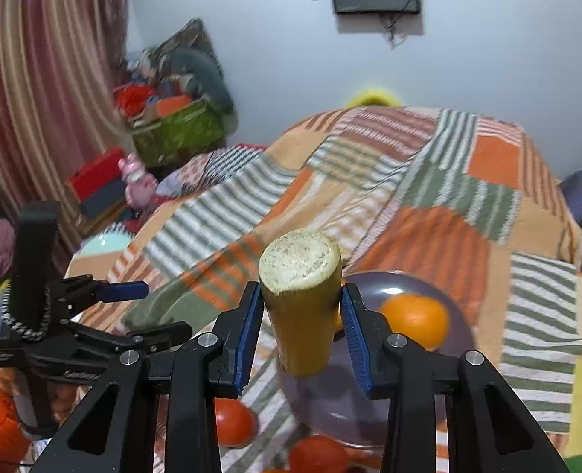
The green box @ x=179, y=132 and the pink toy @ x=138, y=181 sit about 23 inches from each other.
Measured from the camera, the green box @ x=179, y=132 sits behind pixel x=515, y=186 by 38 inches.
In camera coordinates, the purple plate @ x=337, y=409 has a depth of 8 inches.
